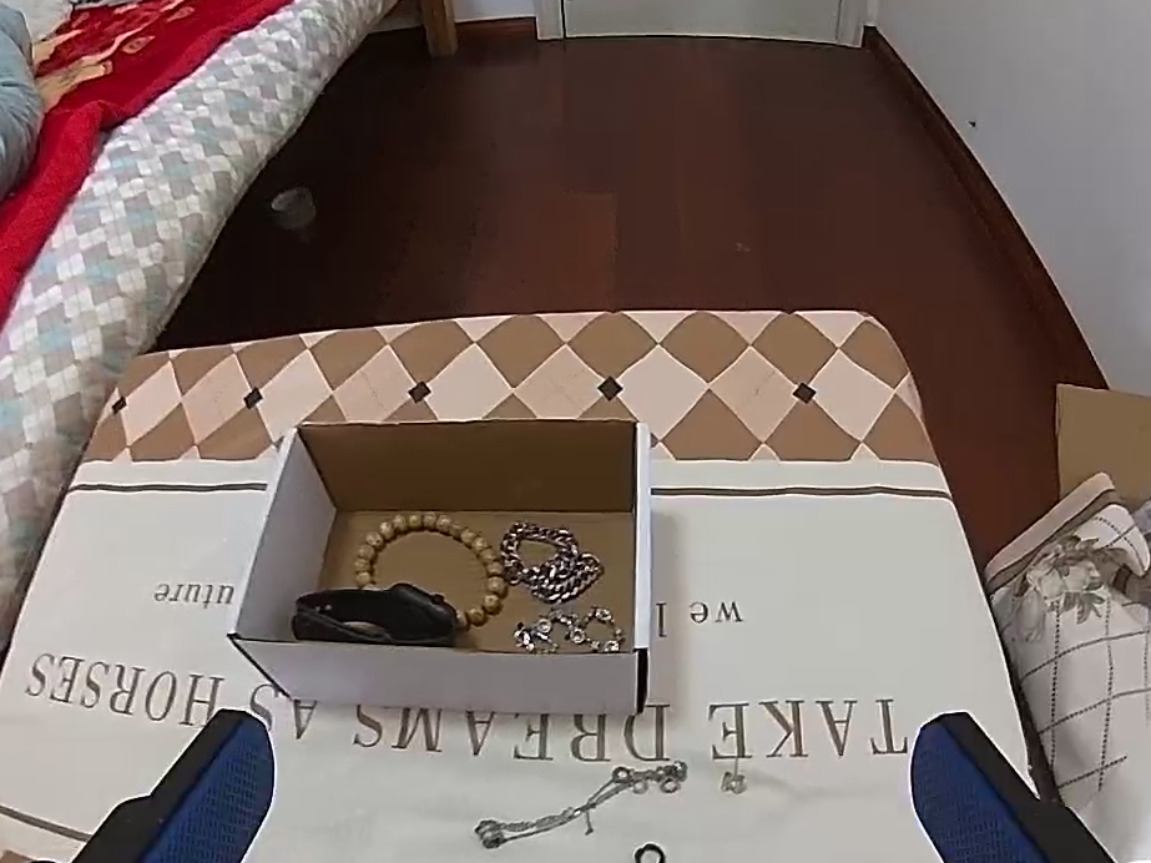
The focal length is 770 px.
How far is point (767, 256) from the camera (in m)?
1.269
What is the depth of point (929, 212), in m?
1.358
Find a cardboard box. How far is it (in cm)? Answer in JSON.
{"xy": [488, 474], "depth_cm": 39.7}
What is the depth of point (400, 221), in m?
1.386
